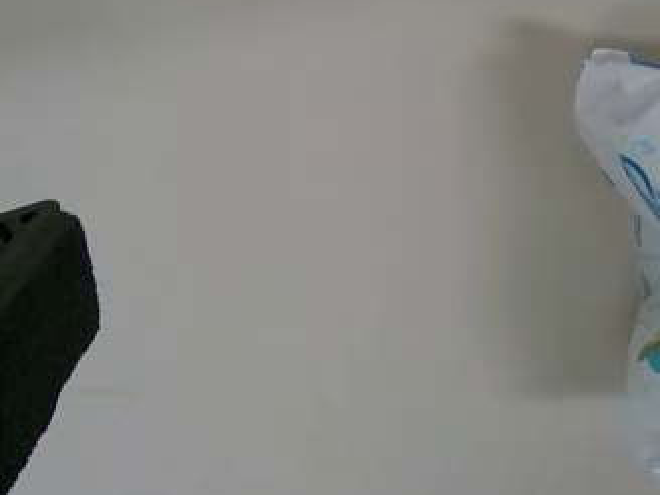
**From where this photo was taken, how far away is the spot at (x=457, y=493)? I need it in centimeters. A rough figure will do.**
Roughly 28 centimeters.

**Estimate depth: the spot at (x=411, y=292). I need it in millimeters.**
Roughly 273 millimeters.

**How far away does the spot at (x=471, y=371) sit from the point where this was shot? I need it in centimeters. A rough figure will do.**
Roughly 28 centimeters.

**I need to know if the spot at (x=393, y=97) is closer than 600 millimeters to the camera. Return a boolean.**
True

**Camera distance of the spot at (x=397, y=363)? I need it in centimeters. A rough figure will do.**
Roughly 27 centimeters.

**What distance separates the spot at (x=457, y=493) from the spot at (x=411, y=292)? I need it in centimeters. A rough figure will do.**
Roughly 7 centimeters.

